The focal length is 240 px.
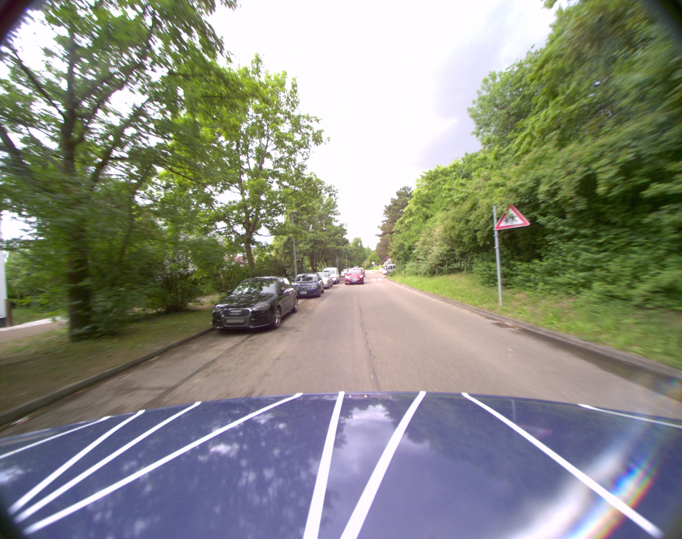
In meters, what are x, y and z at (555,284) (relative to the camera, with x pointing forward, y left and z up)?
(6.45, -5.75, -0.32)

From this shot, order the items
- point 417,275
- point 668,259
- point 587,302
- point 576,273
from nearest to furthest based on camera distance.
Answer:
point 668,259 < point 587,302 < point 576,273 < point 417,275

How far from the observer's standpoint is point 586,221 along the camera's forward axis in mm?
5609

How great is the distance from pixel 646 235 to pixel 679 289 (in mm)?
1532

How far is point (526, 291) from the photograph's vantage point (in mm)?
7878

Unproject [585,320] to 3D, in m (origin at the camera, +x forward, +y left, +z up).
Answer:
(5.00, -5.07, -1.02)

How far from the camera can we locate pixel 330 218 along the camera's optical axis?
3314cm

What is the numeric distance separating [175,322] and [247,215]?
17.8 feet

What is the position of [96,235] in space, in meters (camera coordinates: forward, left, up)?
(5.24, 5.37, 0.80)

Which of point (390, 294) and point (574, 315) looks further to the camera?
point (390, 294)

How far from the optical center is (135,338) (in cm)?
574

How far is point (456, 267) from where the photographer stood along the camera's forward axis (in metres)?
14.9

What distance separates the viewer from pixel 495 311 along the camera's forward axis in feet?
23.6

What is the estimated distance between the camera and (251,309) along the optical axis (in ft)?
19.6

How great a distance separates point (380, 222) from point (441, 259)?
1353 inches

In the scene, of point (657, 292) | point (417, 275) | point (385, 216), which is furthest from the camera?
point (385, 216)

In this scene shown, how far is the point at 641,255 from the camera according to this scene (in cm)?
486

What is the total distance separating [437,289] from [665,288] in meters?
8.70

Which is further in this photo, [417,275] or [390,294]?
[417,275]

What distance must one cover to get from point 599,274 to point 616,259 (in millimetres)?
427

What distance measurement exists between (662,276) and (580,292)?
1.68 metres

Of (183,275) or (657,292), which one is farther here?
(183,275)

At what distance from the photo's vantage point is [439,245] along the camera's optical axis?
15943 millimetres
